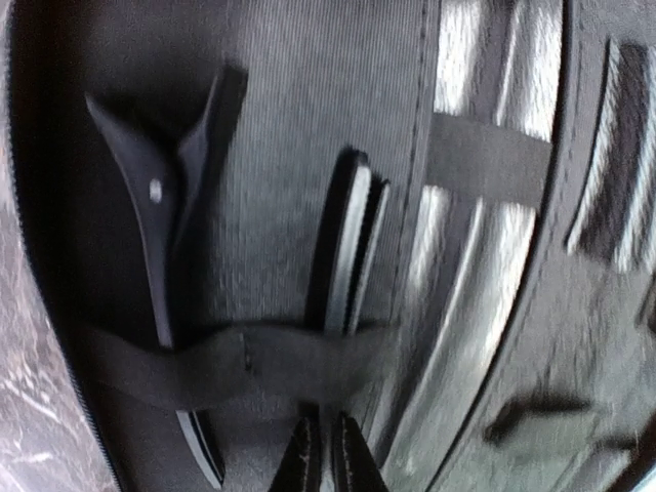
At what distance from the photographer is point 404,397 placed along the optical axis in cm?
8.9

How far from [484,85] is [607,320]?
76mm

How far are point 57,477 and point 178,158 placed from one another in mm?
243

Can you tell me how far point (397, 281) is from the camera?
0.08 meters

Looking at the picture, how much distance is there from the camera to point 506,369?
85mm

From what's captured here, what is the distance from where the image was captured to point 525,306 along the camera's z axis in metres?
0.08

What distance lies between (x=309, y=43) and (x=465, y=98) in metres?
0.03

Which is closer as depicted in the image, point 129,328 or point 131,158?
point 131,158

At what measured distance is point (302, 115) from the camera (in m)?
0.07

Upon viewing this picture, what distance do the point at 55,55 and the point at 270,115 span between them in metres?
0.07

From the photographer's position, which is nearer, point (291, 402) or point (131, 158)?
point (131, 158)

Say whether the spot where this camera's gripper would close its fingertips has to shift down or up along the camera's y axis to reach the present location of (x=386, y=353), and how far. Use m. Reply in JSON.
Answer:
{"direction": "up", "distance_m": 0.028}

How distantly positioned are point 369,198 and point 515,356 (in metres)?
0.06

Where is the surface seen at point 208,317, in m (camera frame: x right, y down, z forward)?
(-0.027, 0.017, 0.081)

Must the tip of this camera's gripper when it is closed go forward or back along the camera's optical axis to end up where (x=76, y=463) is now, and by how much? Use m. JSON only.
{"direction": "forward", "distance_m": 0.048}

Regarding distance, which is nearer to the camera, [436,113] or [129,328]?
[436,113]

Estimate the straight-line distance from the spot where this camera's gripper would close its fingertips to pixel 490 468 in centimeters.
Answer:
6.3

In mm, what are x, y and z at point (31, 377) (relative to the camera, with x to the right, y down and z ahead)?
(-133, 60, 116)

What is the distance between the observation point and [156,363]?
0.08 m

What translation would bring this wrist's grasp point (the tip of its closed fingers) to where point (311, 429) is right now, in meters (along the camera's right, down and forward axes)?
(-0.005, -0.006, -0.009)

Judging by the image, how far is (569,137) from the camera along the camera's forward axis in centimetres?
6.3

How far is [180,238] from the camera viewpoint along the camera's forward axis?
2.92 inches

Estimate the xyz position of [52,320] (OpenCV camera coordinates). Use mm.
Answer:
(-91, 25, 95)

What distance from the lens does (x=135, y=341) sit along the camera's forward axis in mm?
87

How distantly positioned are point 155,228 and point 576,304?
10.7cm
